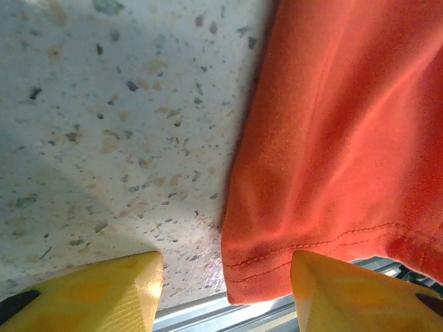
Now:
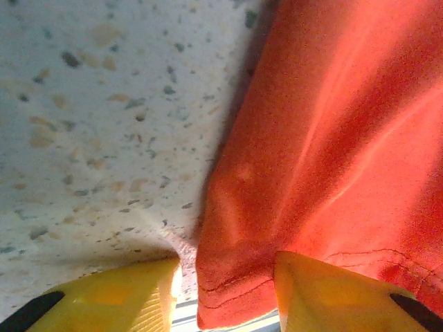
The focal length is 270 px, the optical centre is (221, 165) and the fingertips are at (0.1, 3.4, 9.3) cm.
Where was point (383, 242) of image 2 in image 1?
[386, 216]
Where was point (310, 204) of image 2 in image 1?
[315, 186]
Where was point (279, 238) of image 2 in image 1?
[293, 222]
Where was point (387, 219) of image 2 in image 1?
[385, 193]
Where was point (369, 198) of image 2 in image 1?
[364, 176]
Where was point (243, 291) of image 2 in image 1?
[266, 269]
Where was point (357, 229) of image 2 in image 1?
[360, 206]
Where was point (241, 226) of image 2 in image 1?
[258, 211]
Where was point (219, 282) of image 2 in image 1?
[242, 259]
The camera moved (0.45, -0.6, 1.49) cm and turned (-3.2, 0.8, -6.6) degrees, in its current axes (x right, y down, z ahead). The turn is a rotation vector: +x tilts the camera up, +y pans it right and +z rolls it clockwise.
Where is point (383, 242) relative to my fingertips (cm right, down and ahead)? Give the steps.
In image 1: (386, 216)
Lens distortion: small
Corrected for the turn = (386, 216) rotated by (3.2, -0.8, 6.6) degrees = (373, 218)
Shift in y = 218 - 242 = -24 px
Pixels from centre = 218 - 165 = 53 px
Depth = (focal length * move down - pixels from centre * move ahead) / shift = (270 * (-0.6) - 53 * 1.49) / (-24) = (-162 - 78.97) / (-24) = -240.97 / (-24) = 10.0 cm
Right of the camera = (x - centre x) * depth / focal length = (383 - 221) * 10.0 / 270 = 6.0 cm
Down from the camera = (y - centre y) * depth / focal length = (242 - 165) * 10.0 / 270 = 2.9 cm
From the fingertips = (right, down, depth) - fingertips = (6.0, 2.9, 10.0) - (0.1, 3.4, 9.3) = (5.9, -0.5, 0.7) cm
Between the fingers? no
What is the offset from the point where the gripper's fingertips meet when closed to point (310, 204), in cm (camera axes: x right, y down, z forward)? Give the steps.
In image 1: (315, 186)
Lens distortion: small
Corrected for the turn = (315, 186) rotated by (3.2, -0.8, 6.6) degrees = (308, 181)
Shift in y = 181 - 204 = -23 px
Pixels from centre = 181 - 165 = 16 px
Depth = (focal length * move down - pixels from centre * move ahead) / shift = (270 * (-0.6) - 16 * 1.49) / (-23) = (-162 - 23.84) / (-23) = -185.84 / (-23) = 8.1 cm
Right of the camera = (x - centre x) * depth / focal length = (310 - 221) * 8.1 / 270 = 2.7 cm
Down from the camera = (y - centre y) * depth / focal length = (204 - 165) * 8.1 / 270 = 1.2 cm
From the fingertips = (right, down, depth) - fingertips = (2.7, 1.2, 8.1) - (0.1, 3.4, 9.3) = (2.6, -2.2, -1.2) cm
Between the fingers? no
